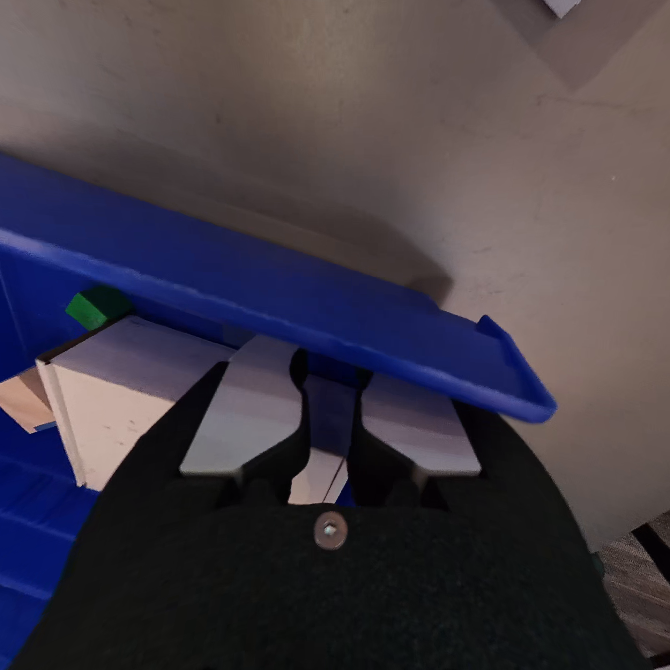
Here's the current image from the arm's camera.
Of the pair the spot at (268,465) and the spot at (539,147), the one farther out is the spot at (539,147).
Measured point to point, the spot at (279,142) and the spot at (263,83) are 22 mm apart.
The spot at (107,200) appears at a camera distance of 112 mm.
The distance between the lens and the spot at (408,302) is 112 mm.
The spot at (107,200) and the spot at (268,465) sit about 122 mm from each other.
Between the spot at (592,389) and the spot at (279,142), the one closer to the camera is the spot at (279,142).
